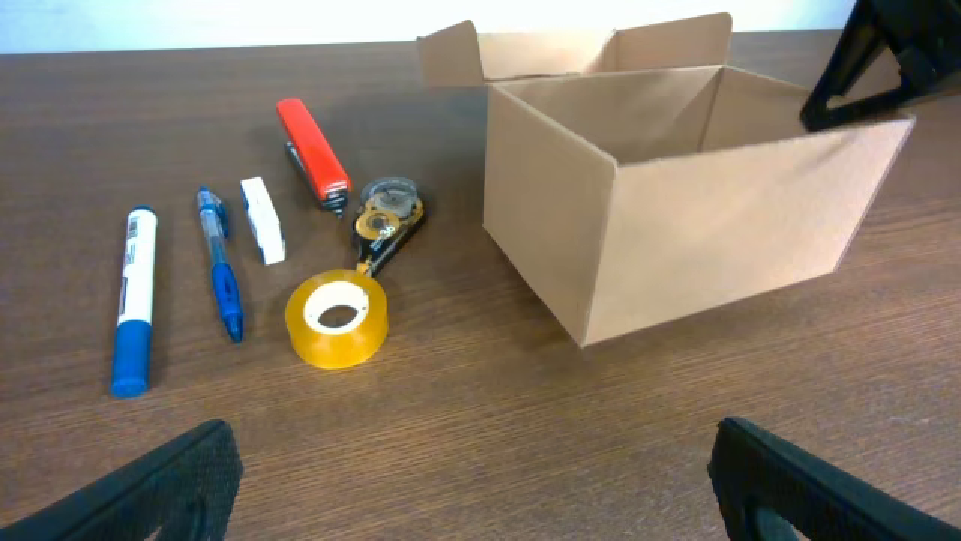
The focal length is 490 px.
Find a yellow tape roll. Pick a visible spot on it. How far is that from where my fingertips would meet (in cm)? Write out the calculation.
Where the fingertips would meet: at (475, 444), depth ≈ 9.5 cm
Yellow tape roll: at (335, 347), depth ≈ 25.0 cm
Ahead = object depth - fingertip depth = 25.0 - 9.5 = 15.5 cm
Right of the fingertips ≈ -7.4 cm
Down from the fingertips ≈ 0.5 cm
Total distance = √(ahead² + right² + down²) = √(15.5² + (-7.4)² + 0.5²) = 17.2 cm
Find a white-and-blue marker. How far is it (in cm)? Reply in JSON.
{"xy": [131, 344], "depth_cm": 24.1}
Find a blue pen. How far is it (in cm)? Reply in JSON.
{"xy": [212, 208], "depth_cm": 32.2}
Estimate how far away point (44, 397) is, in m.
0.23
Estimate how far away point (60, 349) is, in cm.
25.2
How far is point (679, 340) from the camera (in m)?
0.30
